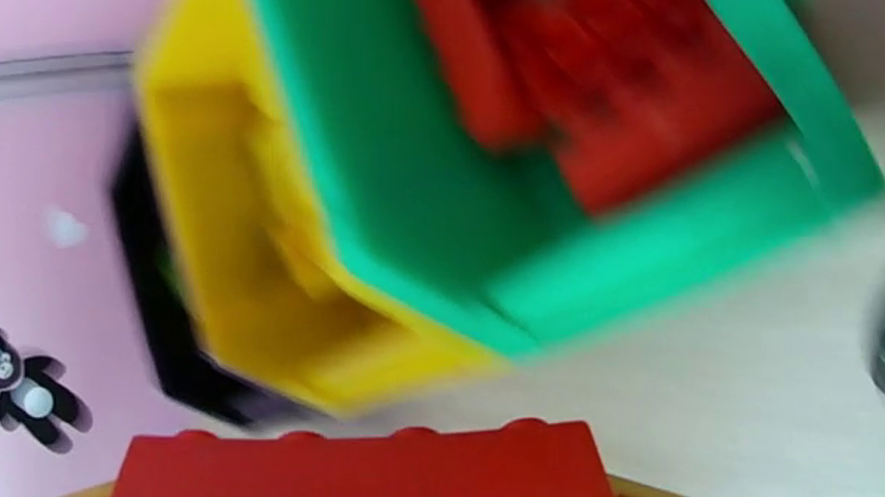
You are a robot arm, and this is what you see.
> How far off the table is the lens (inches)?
~6.6 inches
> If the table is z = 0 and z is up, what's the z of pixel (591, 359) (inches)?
~0.0 inches
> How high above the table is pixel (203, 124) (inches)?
~2.1 inches
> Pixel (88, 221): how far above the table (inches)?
~1.9 inches
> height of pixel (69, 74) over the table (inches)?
~2.1 inches
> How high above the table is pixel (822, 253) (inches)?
~0.0 inches
